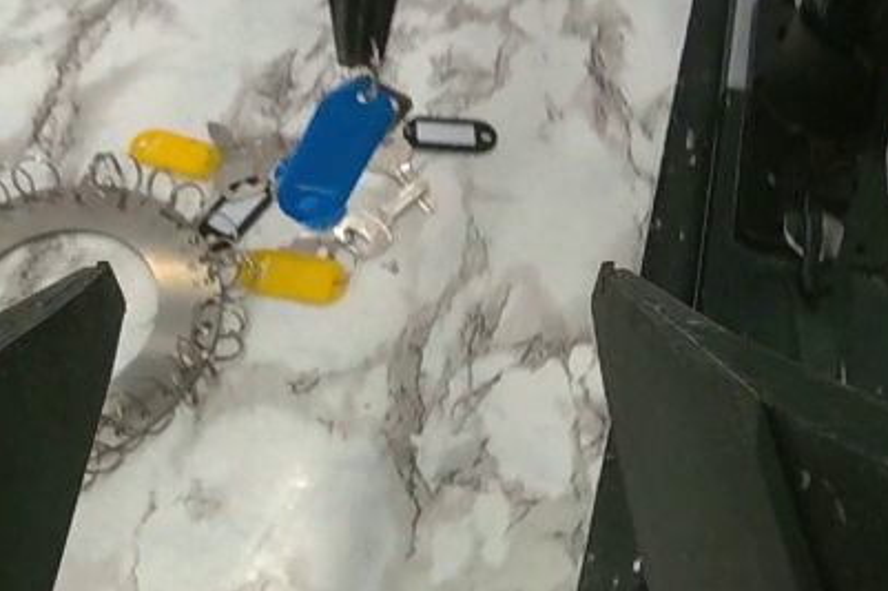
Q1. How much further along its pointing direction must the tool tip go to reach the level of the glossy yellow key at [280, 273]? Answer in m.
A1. Approximately 0.136m.

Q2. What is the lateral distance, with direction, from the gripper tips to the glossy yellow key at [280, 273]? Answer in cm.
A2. 4.3cm to the left to line up with the glossy yellow key at [280, 273].

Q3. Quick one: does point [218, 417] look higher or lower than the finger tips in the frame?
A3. Point [218, 417] is lower in the frame.

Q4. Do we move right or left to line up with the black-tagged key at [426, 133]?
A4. I'd say right.

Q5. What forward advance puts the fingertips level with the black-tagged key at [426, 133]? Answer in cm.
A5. Something like 22.3cm.

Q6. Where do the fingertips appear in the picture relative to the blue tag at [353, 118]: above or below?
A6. In the picture, the fingertips are below the blue tag at [353, 118].

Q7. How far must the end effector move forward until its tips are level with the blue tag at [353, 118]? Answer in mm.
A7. 80mm or so.

